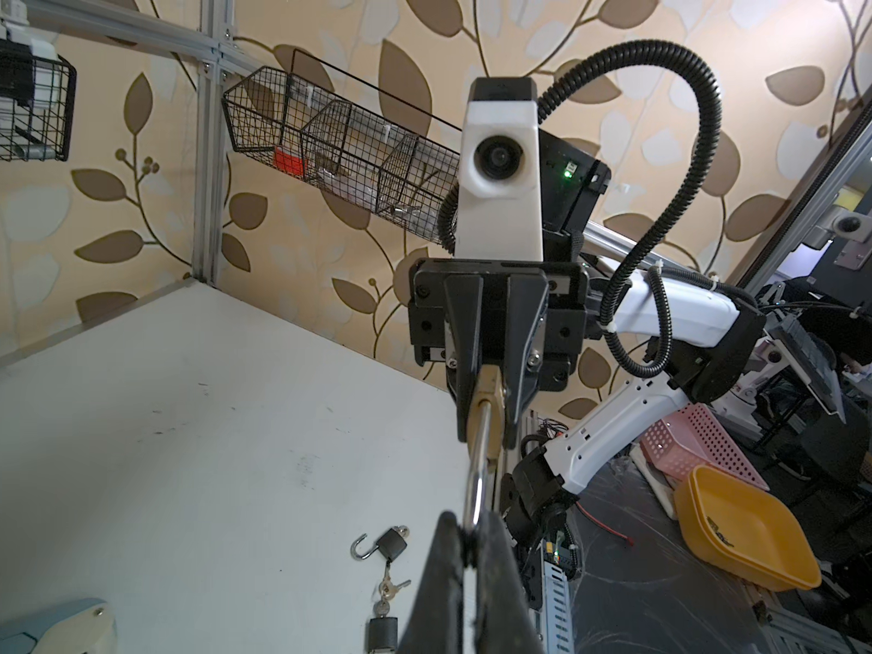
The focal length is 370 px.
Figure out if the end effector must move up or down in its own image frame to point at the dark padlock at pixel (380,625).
Down
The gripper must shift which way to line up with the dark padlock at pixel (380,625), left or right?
Left
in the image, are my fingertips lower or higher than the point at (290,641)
Higher
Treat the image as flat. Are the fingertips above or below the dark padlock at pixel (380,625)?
Above
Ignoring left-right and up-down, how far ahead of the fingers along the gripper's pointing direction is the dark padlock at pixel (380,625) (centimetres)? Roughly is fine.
17 cm
